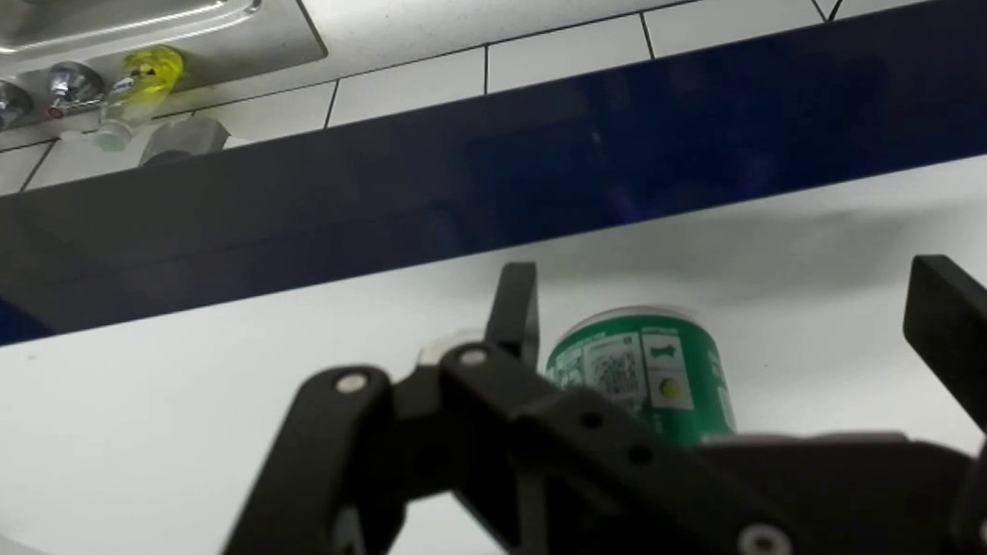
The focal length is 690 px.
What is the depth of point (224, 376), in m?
0.220
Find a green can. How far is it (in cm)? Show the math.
Location: (638, 353)
Opposite edges: (575, 326), (730, 404)
Span in pixels = sqrt((730 - 575)^2 + (404 - 326)^2) = 174 px
Physical span ≈ 5.1 cm
Depth = focal length * physical span / span in pixels = 690 * 5.1 / 174 = 20.2 cm
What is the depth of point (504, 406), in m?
0.101
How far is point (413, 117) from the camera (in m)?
0.240
